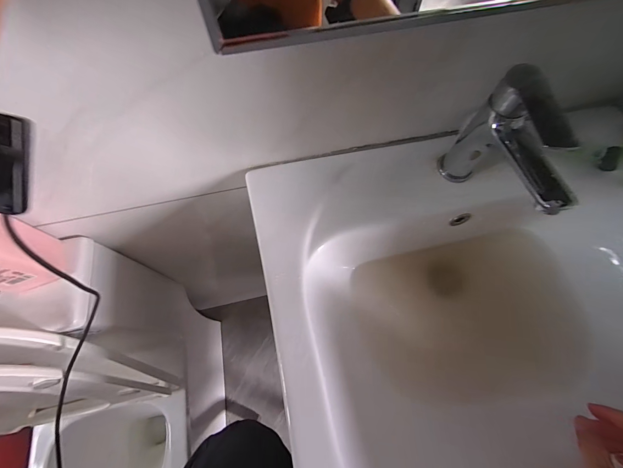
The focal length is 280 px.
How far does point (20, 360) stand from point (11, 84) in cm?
42.0

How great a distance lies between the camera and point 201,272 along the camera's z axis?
115.1cm

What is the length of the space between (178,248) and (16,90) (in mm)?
956

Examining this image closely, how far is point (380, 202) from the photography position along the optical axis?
0.40 metres

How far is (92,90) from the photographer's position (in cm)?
25.7

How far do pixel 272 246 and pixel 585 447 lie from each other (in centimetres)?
37.9

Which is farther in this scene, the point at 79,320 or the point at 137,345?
the point at 137,345

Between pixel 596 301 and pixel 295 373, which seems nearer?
pixel 295 373

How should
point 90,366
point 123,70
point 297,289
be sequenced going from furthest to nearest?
point 90,366 → point 297,289 → point 123,70

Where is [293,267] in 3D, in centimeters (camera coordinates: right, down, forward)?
(-2.3, 4.2, 34.7)

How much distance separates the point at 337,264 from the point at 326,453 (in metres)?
0.22

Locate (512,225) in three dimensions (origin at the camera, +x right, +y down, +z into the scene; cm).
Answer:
(34.4, -1.5, 47.9)

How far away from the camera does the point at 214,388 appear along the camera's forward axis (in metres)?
0.94

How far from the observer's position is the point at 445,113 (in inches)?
16.47

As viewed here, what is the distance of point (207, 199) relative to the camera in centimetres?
115.5

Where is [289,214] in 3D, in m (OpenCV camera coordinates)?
(-0.029, -0.027, 0.381)

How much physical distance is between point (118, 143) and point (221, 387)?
3.067 ft

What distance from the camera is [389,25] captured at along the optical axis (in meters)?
0.13

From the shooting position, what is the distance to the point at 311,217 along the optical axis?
1.232 ft

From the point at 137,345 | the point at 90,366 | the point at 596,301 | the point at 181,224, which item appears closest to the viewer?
the point at 90,366

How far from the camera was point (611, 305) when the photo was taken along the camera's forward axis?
1.545 feet

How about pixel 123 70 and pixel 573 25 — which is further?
pixel 573 25

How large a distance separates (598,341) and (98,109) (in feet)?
2.99
